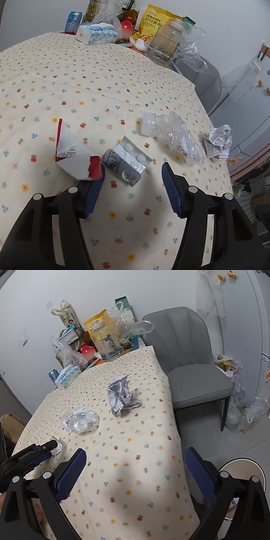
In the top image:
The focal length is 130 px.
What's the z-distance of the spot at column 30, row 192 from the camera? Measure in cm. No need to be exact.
8 cm
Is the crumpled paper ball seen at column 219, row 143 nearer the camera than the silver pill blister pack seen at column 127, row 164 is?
nope
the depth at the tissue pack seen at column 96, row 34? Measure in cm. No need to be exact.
31 cm
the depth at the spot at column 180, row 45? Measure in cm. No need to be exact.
40 cm
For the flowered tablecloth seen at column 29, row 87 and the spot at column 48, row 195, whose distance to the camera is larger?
the flowered tablecloth seen at column 29, row 87
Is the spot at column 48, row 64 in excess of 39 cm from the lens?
nope
